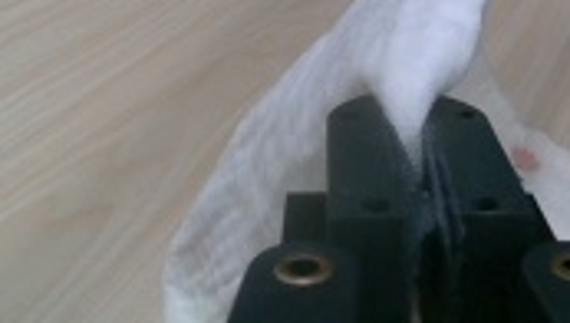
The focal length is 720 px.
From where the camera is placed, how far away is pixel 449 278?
0.077m

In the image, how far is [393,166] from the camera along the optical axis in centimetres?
8.7

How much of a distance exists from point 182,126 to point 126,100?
31 mm

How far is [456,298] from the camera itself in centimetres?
7.7

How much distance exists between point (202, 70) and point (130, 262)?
0.121 meters

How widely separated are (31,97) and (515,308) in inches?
12.10

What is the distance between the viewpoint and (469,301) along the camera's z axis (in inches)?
3.01

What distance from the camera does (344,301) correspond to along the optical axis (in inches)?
2.62

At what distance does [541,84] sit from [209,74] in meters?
0.192

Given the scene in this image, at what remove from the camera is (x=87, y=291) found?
276mm

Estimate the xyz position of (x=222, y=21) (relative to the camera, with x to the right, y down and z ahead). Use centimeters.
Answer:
(-3.5, -7.9, 40.3)

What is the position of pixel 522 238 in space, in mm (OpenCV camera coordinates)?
(25, 8, 76)

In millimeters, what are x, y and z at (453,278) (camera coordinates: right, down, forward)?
(18, 12, 77)

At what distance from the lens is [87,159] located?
319mm

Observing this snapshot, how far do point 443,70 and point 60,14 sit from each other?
0.320 metres

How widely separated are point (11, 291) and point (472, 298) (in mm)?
230

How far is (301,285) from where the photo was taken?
6.9 cm

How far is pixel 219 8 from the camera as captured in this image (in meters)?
0.411
